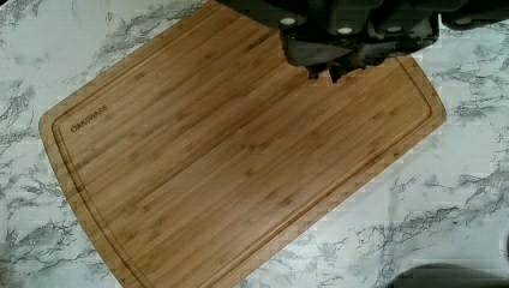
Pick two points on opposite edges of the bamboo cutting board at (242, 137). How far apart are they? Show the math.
Physical size ~ 29.2 cm
Edge pixels: (168, 29), (305, 227)
Size in the image = sqrt((305 - 168)**2 + (227 - 29)**2) = 241 px
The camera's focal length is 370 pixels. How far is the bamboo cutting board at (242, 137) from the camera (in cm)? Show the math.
Depth = focal length * physical size / size in the image = 370 * 29.2 / 241 = 44.8 cm
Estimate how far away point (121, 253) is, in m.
0.409
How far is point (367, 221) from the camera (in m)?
0.416
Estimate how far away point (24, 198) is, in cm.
43.8
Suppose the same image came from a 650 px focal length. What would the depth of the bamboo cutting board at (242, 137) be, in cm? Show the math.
Depth = focal length * physical size / size in the image = 650 * 29.2 / 241 = 78.8 cm
